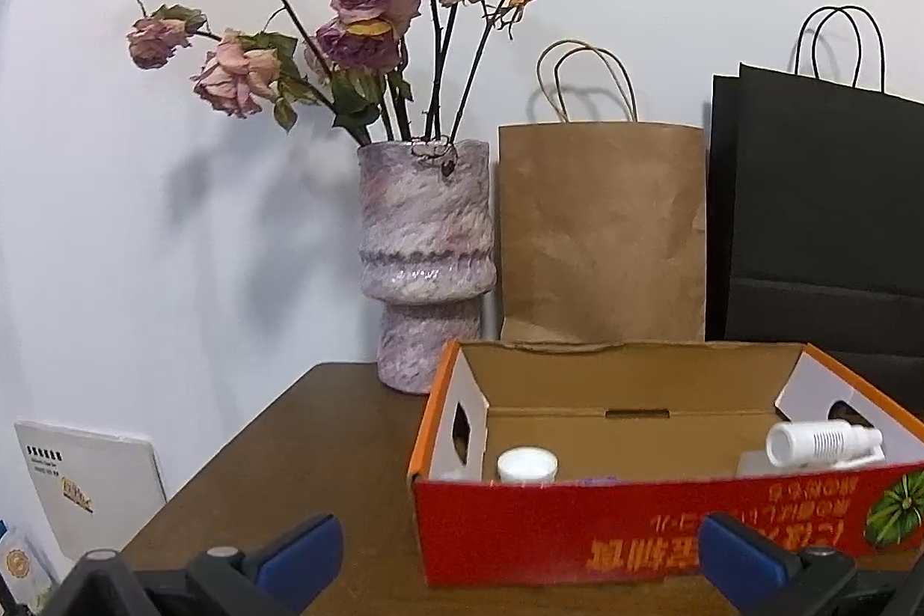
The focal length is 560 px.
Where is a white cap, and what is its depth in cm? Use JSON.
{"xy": [523, 466], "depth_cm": 37.7}
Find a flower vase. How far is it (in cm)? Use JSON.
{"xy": [427, 212], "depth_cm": 46.4}
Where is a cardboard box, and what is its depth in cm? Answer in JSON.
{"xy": [647, 429], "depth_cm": 46.9}
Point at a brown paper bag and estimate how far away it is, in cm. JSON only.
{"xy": [601, 206], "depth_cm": 51.2}
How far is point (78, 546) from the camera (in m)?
0.845
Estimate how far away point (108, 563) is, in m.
0.076
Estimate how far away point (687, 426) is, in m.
0.474
